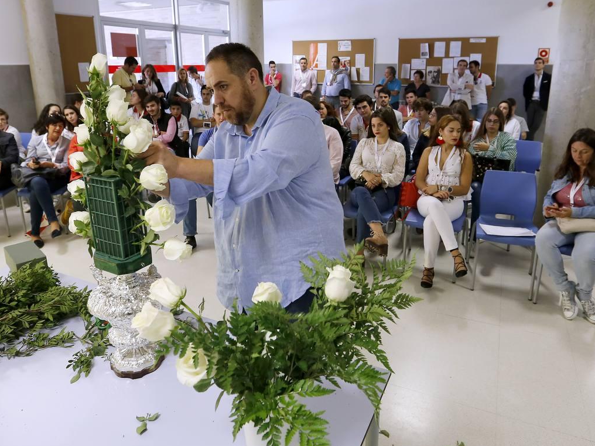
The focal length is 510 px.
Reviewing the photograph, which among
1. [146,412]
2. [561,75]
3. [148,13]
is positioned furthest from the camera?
[148,13]

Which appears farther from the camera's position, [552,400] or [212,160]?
[552,400]

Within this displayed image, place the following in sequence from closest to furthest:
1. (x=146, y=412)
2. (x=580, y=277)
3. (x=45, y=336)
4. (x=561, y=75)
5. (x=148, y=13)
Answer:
(x=146, y=412)
(x=45, y=336)
(x=580, y=277)
(x=561, y=75)
(x=148, y=13)

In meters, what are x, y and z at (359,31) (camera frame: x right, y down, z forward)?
(1.46, -4.55, 12.23)

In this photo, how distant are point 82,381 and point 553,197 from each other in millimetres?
3551

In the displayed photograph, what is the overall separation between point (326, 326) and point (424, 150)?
404 cm

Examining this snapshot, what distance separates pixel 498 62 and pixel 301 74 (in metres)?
4.43

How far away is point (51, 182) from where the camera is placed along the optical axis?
5292mm

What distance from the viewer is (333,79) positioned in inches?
478

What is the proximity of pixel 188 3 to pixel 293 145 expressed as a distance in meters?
11.1

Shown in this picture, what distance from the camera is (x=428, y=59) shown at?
11724mm

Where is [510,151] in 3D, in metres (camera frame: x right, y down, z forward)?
(2.05, -0.69, 5.05)

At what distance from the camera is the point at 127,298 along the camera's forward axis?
146 cm

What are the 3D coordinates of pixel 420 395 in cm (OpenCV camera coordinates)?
(65, 92, 274)

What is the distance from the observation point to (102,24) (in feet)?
29.0

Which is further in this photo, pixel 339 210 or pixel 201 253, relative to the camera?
pixel 201 253

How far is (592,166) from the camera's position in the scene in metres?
3.67

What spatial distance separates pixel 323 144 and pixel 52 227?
4.38m

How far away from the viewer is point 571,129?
4821mm

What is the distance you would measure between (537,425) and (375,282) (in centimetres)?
191

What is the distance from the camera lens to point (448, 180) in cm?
435

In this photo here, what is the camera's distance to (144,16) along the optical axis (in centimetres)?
1008

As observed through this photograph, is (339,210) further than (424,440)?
No
